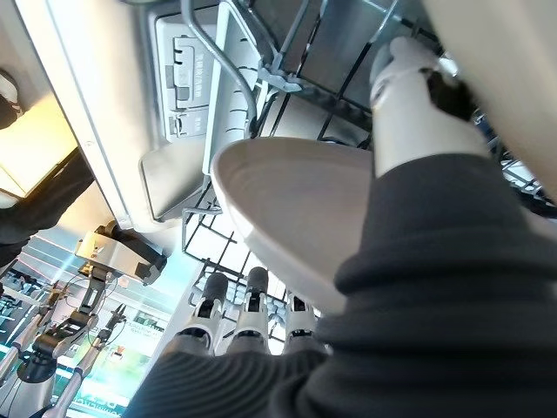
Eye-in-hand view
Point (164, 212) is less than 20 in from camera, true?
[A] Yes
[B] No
[A]

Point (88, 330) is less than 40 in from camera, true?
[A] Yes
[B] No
[B]

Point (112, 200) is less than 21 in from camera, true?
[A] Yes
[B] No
[A]

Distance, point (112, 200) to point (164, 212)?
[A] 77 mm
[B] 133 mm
[A]

